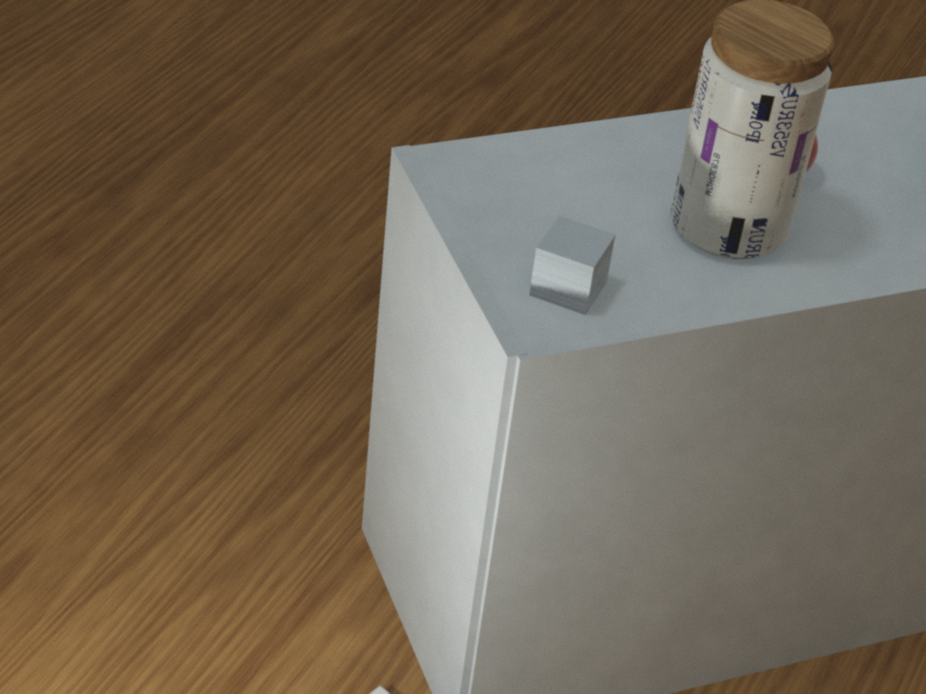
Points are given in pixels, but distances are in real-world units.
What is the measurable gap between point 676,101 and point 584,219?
763 millimetres

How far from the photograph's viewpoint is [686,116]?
118.9 cm

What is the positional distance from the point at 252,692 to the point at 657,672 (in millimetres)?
273

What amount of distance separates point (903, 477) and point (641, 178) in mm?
265

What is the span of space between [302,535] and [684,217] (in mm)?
426

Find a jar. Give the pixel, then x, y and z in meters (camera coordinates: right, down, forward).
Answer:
(751, 128), at (0.159, -0.120, 1.014)

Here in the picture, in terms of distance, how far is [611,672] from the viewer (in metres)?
1.226

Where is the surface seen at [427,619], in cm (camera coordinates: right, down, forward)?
(-2.3, 18.2, 123.0)

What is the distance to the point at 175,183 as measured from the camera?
1.653 metres

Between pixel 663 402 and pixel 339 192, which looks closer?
pixel 663 402

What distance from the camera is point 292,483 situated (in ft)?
4.550

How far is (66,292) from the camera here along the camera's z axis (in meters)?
1.527

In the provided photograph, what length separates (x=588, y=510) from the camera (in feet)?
3.620

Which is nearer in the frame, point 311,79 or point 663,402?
point 663,402

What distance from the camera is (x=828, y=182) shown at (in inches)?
45.19

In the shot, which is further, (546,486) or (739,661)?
(739,661)

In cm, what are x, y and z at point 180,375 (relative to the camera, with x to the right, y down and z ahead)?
(-22.5, 2.2, 146.5)

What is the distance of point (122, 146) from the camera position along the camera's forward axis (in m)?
1.688
